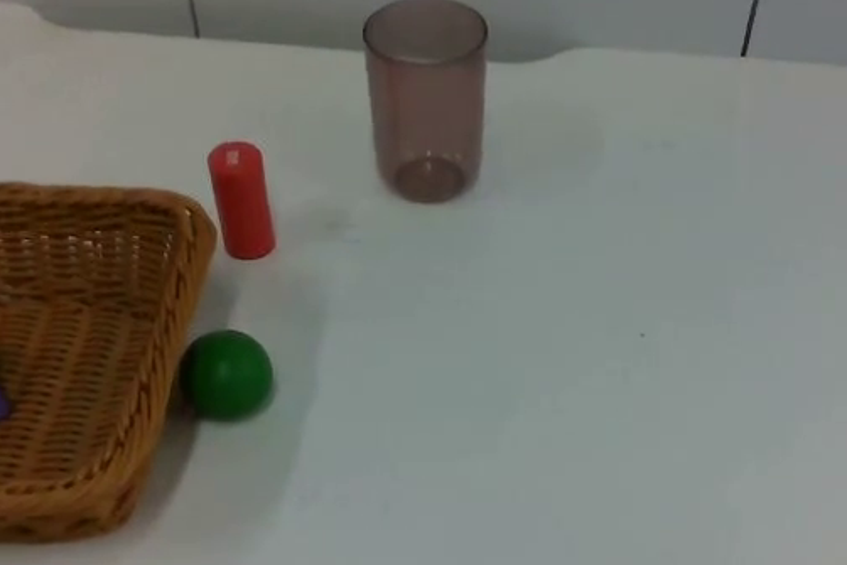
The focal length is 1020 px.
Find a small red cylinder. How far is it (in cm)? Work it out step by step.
Position in the image: (235, 162)
Endpoints: (232, 143), (250, 258)
Size in pixels = √((250 - 232)² + (258 - 143)²) = 116 px
Actual size ≈ 6.6 cm
Depth = focal length × actual size / size in pixels = 1020 × 6.6 / 116 = 58.0 cm
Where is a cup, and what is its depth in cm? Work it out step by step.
Position in the image: (422, 41)
Endpoints: (370, 99), (483, 99)
Size in pixels = 483 - 370 = 113 px
Actual size ≈ 6.4 cm
Depth = focal length × actual size / size in pixels = 1020 × 6.4 / 113 = 57.8 cm
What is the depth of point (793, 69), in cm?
72.8
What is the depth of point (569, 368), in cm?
53.2
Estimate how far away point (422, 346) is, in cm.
54.4
